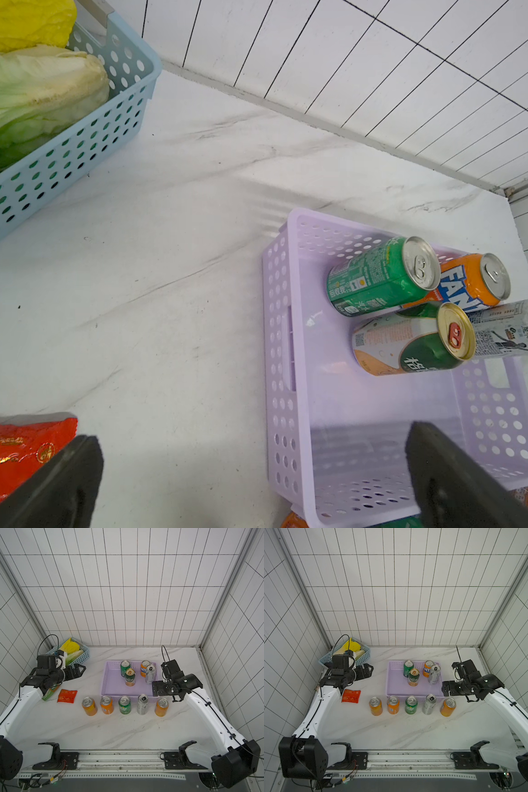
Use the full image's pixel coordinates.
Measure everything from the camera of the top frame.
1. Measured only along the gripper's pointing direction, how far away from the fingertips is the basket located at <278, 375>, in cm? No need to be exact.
16 centimetres
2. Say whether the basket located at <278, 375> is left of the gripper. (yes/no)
No
